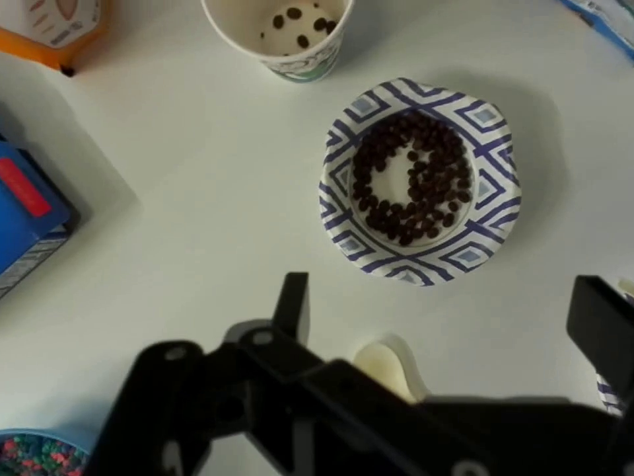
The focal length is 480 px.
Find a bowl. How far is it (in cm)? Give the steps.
Position in the image: (426, 263)
Opposite edges: (324, 162), (519, 206)
Apparent size = sqrt((519 - 324)**2 + (206 - 162)**2) = 200 px
True size ~ 14.3 cm
Distance = focal length * true size / apparent size = 480 * 14.3 / 200 = 34.3 cm
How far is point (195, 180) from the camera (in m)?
0.389
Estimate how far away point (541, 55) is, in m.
0.369
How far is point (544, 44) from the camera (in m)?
0.368
